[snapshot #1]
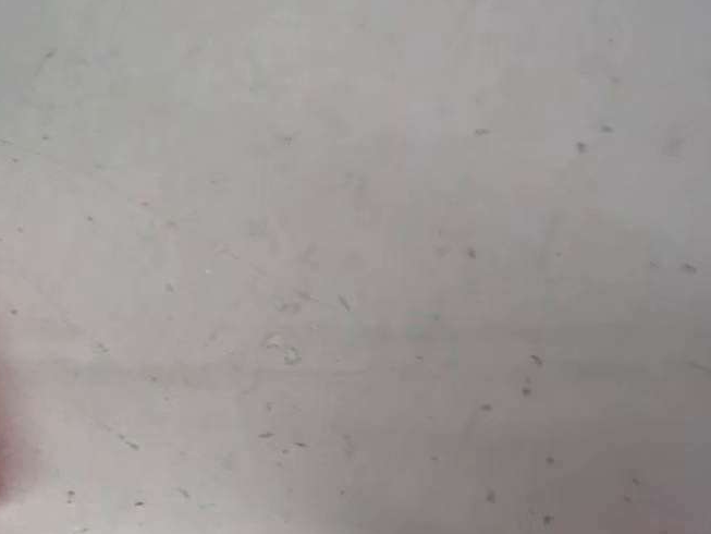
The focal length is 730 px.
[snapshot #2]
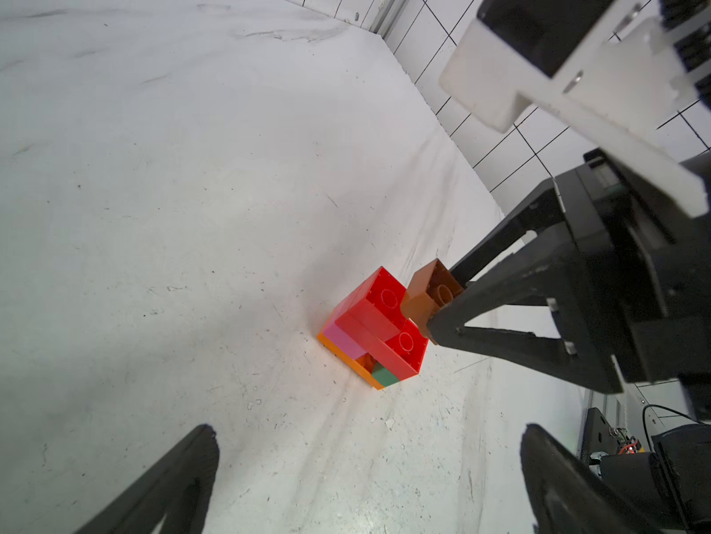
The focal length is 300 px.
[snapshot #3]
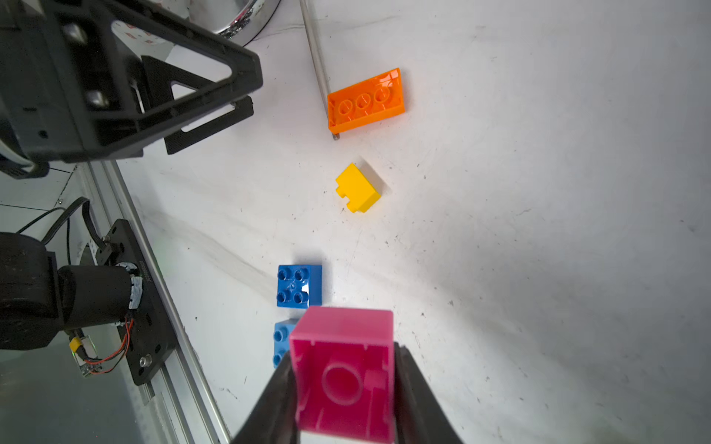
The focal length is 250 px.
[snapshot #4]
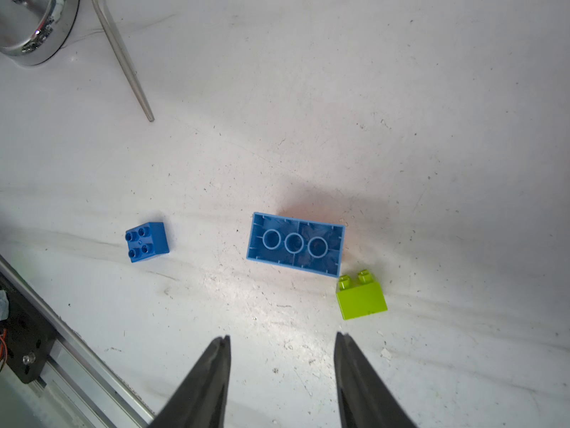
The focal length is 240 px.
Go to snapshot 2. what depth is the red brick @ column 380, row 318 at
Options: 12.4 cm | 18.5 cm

18.5 cm

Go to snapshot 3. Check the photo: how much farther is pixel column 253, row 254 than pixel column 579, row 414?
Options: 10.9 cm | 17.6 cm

10.9 cm

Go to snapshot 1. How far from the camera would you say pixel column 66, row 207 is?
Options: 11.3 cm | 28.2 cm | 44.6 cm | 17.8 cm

17.8 cm

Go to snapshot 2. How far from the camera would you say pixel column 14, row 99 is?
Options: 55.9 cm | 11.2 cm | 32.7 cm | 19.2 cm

19.2 cm

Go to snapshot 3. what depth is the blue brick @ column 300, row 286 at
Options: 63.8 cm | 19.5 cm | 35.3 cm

19.5 cm

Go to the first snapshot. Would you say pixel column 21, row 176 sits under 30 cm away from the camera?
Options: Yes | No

Yes

